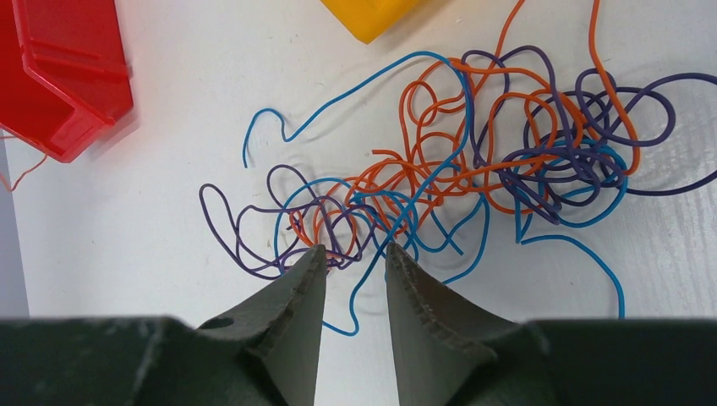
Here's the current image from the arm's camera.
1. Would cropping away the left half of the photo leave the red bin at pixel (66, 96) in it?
no
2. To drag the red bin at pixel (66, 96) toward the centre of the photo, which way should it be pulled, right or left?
right
